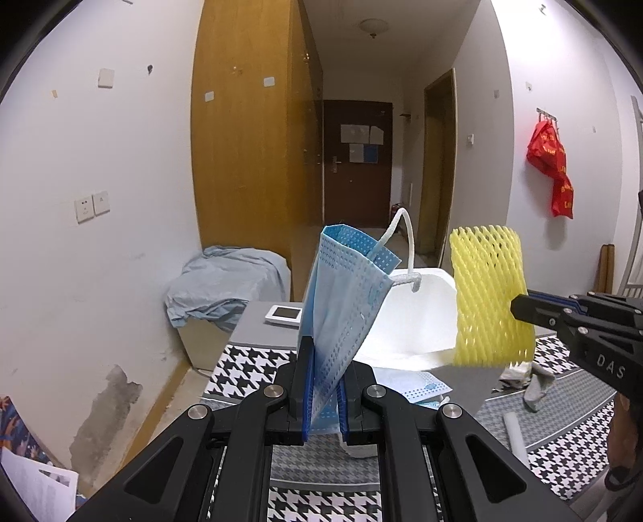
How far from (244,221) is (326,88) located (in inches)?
117.83

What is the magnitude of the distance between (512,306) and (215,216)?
1491mm

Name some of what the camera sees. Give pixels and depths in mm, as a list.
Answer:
- folded blue face mask (342, 309): 86 mm

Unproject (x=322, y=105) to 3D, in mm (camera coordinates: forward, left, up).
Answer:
(2991, 9, 2562)

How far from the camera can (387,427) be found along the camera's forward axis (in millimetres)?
60

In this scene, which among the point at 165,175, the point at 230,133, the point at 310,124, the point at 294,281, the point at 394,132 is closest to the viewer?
the point at 165,175

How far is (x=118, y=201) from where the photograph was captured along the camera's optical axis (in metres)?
0.70

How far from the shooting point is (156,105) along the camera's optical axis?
0.75m

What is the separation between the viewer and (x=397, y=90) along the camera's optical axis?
279.6 centimetres

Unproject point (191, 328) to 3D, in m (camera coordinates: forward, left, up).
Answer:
(1.075, 0.642, -0.239)

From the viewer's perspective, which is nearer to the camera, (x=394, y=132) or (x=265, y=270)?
(x=265, y=270)

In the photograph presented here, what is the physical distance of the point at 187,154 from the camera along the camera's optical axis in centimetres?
113.9

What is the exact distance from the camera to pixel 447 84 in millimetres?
1486

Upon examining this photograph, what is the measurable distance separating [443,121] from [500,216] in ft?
5.39

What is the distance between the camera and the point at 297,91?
49.65 inches

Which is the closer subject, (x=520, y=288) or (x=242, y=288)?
(x=520, y=288)

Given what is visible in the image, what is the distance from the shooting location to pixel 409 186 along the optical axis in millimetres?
3035

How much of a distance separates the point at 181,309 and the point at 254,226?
62.5 cm
